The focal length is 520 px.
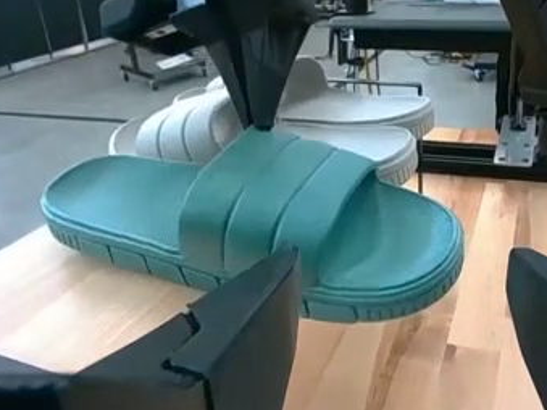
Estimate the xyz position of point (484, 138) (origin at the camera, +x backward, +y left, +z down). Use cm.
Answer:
(-75.8, -32.3, -10.2)

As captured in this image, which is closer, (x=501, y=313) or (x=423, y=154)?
(x=501, y=313)

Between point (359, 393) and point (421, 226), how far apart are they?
0.598 ft

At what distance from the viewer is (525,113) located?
0.647 m

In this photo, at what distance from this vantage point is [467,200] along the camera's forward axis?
2.074 ft

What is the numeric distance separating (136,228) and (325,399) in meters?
0.195

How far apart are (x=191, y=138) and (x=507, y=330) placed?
0.307 metres

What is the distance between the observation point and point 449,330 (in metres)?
0.445

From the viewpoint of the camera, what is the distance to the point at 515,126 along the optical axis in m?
0.675

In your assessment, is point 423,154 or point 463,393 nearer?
point 463,393

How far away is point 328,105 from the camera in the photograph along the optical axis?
1.514ft

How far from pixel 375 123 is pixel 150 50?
0.567 ft

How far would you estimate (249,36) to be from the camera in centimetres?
29.6

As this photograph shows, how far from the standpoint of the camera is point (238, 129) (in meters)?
0.392

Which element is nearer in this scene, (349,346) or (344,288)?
(344,288)

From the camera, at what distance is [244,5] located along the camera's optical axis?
0.290 metres

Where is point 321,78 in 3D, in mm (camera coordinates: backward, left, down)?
(-498, -47, -122)
